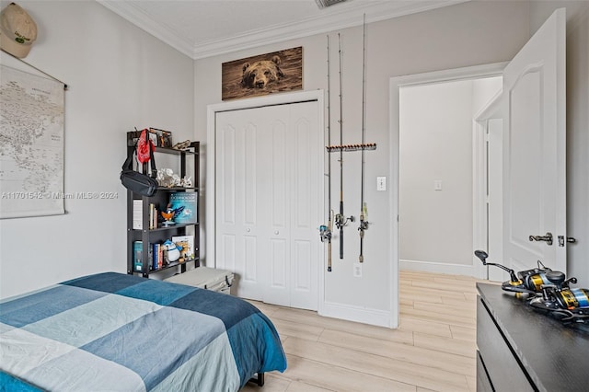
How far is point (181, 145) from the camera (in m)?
2.762
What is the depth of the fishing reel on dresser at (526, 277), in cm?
108.8
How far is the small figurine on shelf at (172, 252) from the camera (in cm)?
258.0
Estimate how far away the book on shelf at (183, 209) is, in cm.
277.3
